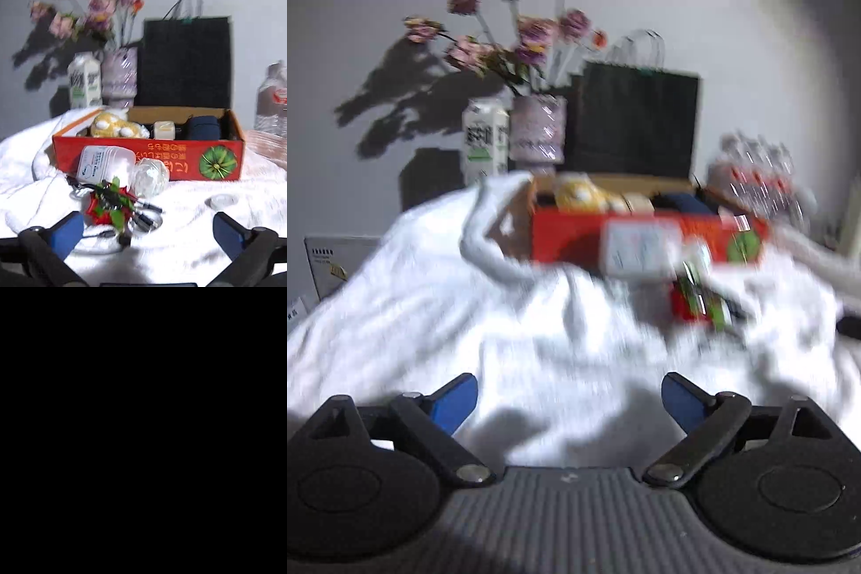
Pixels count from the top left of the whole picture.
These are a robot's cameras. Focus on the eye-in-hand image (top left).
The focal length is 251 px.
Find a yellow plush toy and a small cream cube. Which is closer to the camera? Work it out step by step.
Yellow plush toy: at (115, 124), depth ≈ 46.9 cm
Small cream cube: at (164, 129), depth ≈ 51.7 cm
Depths: 46.9 < 51.7
Closer to the camera: yellow plush toy
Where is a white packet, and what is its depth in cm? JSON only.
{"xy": [106, 164], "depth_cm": 33.0}
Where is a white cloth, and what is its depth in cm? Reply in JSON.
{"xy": [266, 217], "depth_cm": 28.8}
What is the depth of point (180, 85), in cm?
63.3
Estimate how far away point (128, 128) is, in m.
0.46
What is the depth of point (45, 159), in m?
0.46
